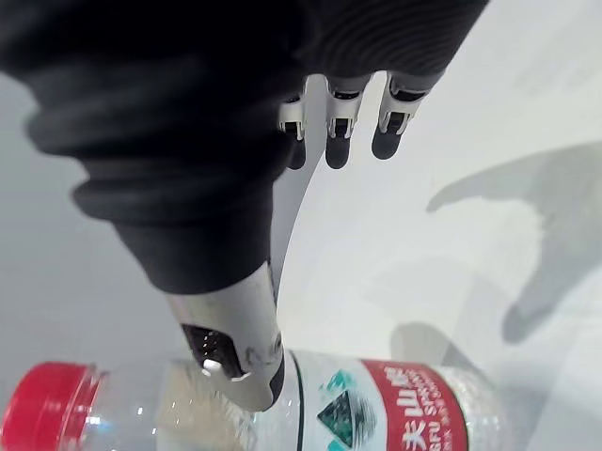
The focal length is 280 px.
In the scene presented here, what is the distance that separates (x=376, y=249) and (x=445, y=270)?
87mm

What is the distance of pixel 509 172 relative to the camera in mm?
172

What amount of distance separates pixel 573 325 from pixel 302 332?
0.978 feet

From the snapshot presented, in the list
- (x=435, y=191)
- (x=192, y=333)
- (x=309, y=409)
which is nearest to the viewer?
(x=192, y=333)

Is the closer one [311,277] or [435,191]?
[435,191]

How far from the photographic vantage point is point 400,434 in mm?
112

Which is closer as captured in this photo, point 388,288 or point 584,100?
point 584,100

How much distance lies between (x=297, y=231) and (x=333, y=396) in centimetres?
39.9

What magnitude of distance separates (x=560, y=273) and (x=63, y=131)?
0.189 meters

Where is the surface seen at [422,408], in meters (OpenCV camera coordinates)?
(0.055, 0.071, 0.118)

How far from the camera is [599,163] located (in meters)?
0.130

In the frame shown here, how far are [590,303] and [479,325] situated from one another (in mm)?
54

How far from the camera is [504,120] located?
0.183m

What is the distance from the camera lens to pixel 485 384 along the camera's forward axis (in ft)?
0.494

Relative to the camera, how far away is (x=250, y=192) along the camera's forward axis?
5.3 cm

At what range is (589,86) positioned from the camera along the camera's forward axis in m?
0.140

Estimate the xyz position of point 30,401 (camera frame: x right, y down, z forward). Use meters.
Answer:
(-0.100, 0.063, 0.109)

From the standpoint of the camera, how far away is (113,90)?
3.8 cm

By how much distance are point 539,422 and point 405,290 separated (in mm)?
112

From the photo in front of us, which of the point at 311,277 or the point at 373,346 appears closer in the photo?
the point at 373,346

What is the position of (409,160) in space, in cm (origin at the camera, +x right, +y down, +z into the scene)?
(11.1, -7.2, 26.8)

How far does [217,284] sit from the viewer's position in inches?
2.33

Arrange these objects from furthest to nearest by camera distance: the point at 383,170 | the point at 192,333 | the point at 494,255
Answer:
the point at 383,170
the point at 494,255
the point at 192,333
